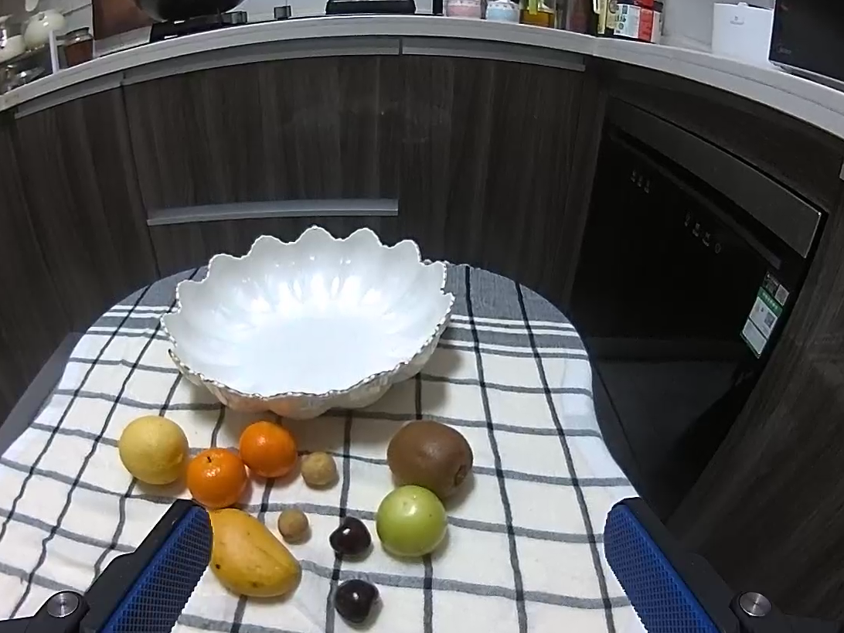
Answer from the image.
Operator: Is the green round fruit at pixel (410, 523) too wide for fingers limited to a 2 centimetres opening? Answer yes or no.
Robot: Yes
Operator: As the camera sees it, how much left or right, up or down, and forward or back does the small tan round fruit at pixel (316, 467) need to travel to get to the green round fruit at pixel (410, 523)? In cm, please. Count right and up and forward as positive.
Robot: [7.0, -2.4, -5.6]
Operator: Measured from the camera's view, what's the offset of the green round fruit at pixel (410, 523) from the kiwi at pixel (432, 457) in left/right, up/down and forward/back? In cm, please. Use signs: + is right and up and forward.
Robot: [-1.5, -3.7, -3.3]
